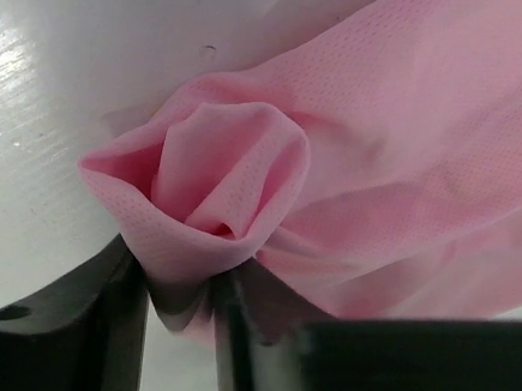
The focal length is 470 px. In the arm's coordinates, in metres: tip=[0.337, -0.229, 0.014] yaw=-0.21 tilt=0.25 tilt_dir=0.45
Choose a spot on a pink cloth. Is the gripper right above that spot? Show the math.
Pink cloth: pixel (396, 163)
Going straight down, the gripper lands at: (182, 227)
Error right in the picture ~ 0.066 m
Error up in the picture ~ 0.019 m
Picture right, in the arm's axes = (cos(yaw), sin(yaw)) = (cos(-0.21), sin(-0.21)) = (0.978, -0.208)
Picture up, in the arm's axes = (-sin(yaw), cos(yaw)) = (0.208, 0.978)
Move = error right * picture right + error up * picture up = 0.066 * (0.978, -0.208) + 0.019 * (0.208, 0.978) = (0.069, 0.005) m
New position = tip + move = (0.337, -0.229) + (0.069, 0.005) = (0.406, -0.224) m
Length of the move = sqrt(0.069**2 + 0.005**2) = 0.069 m
Lined up (within 0.02 m)? 0.069 >= 0.02, so no
